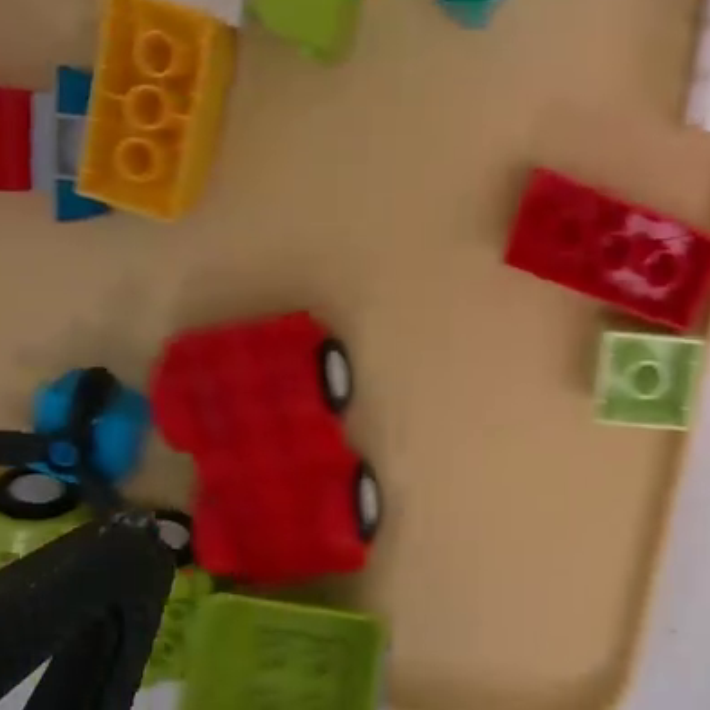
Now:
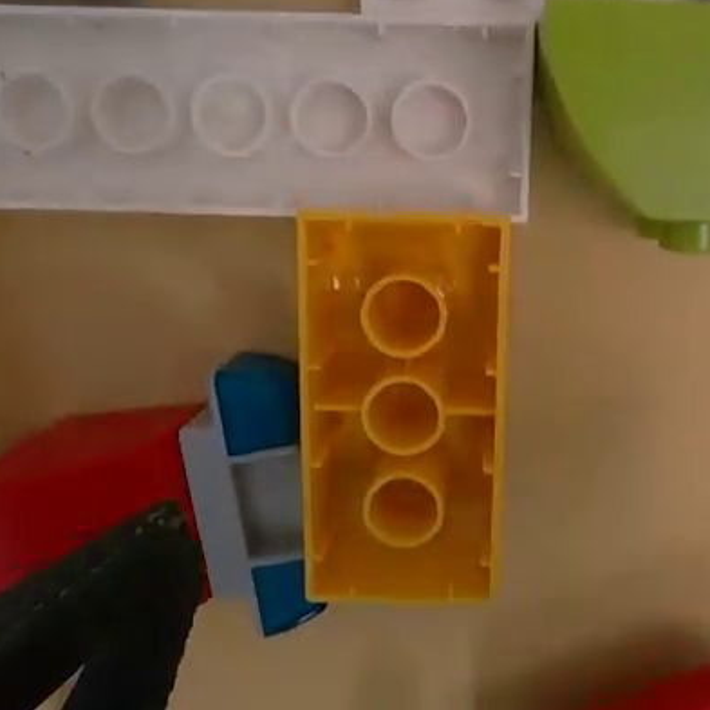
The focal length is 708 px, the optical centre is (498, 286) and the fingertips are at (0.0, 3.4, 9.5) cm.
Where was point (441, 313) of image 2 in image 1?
[174, 57]
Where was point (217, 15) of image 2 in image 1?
out of view
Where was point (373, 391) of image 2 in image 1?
[132, 90]
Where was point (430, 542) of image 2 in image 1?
[149, 182]
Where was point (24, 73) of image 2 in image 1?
out of view
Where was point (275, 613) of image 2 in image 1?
[65, 208]
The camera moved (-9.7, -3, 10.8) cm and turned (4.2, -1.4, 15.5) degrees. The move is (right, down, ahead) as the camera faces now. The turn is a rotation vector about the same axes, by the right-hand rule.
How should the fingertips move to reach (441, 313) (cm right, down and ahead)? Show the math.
Match in image 1: (174, 57)
Lens distortion: small
Without the rotation = (174, 57) rotated by (-4.2, 1.4, -15.5) degrees = (159, 204)
Shift in x = 159 - 441 = -282 px
Pixels from centre = 159 - 498 = -339 px
Depth = (focal length * move right - pixels from centre * move ahead) / shift = (708 * (-9.7) - (-339) * 10.8) / (-282) = (-6867.6 - (-3661.2)) / (-282) = -3206.4 / (-282) = 11.4 cm
Right of the camera = (x - centre x) * depth / focal length = (441 - 498) * 11.4 / 708 = -0.9 cm
Down from the camera = (y - centre y) * depth / focal length = (313 - 286) * 11.4 / 708 = 0.4 cm
From the fingertips = (right, down, depth) - fingertips = (-0.9, 0.4, 11.4) - (0.0, 3.4, 9.5) = (-0.9, -3.0, 1.9) cm
Between the fingers? no
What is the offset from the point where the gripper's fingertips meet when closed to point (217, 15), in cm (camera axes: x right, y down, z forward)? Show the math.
Match in image 1: out of view, so can't triangulate
Depth by eye: about 11.1 cm
Right of the camera = (x - centre x) * depth / focal length = (217 - 498) * 11.1 / 708 = -4.4 cm
Down from the camera = (y - centre y) * depth / focal length = (15 - 286) * 11.1 / 708 = -4.2 cm
From the fingertips = (right, down, depth) - fingertips = (-4.4, -4.2, 11.1) - (0.0, 3.4, 9.5) = (-4.4, -7.6, 1.6) cm
Between the fingers? no
